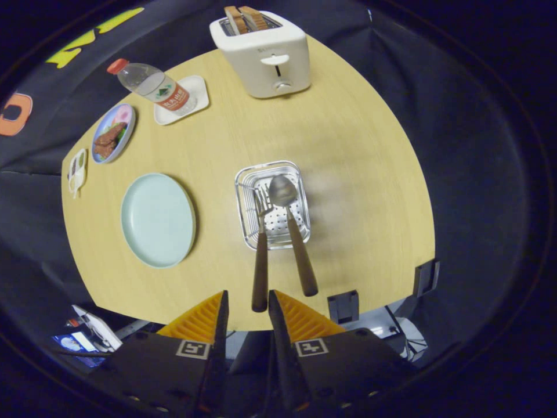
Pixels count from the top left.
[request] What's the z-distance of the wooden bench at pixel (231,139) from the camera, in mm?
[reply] The camera is separated from the wooden bench at pixel (231,139) by 311 mm.
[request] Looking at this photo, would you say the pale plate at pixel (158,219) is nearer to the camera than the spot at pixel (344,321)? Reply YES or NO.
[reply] NO
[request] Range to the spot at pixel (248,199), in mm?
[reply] Looking through the camera, the spot at pixel (248,199) is about 298 mm away.
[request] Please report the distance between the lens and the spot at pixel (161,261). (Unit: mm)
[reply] The spot at pixel (161,261) appears at a camera distance of 317 mm.
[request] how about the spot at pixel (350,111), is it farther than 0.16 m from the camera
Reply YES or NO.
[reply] YES
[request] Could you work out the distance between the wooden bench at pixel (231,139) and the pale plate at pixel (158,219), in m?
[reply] distance from the wooden bench at pixel (231,139) to the pale plate at pixel (158,219) is roughly 0.234 m
